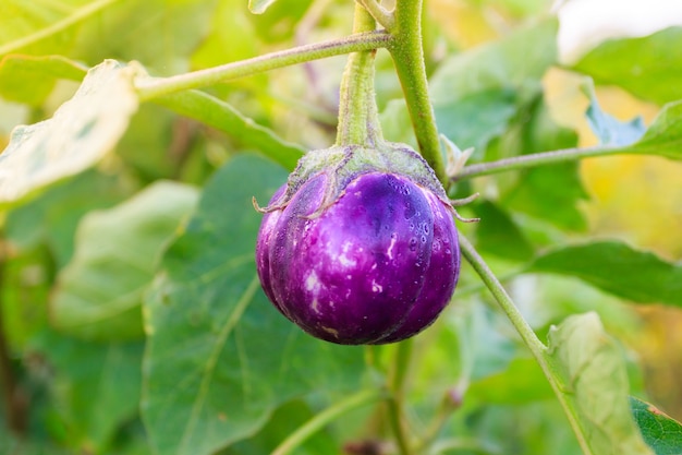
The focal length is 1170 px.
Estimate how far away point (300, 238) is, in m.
0.416
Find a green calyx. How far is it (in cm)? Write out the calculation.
Pixel: (355, 167)
Edges: (264, 208), (427, 163)
Span in the image = √((427 − 264)² + (208 − 163)²) = 169 px
Actual span ≈ 6.4 cm
Depth = focal length × actual span ÷ span in the image = 1170 × 6.4 ÷ 169 = 44.3 cm
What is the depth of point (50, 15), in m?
0.575
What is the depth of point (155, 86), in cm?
39.2
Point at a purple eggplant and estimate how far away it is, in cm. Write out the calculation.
Pixel: (358, 250)
Edges: (256, 254), (457, 243)
Span in the image = √((457 − 256)² + (254 − 243)²) = 201 px
Actual span ≈ 7.1 cm
Depth = focal length × actual span ÷ span in the image = 1170 × 7.1 ÷ 201 = 41.3 cm
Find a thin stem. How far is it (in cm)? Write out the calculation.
Pixel: (262, 63)
Edges: (137, 92), (390, 37)
Span in the image = √((390 − 137)² + (92 − 37)²) = 259 px
Actual span ≈ 9.2 cm
Depth = focal length × actual span ÷ span in the image = 1170 × 9.2 ÷ 259 = 41.6 cm
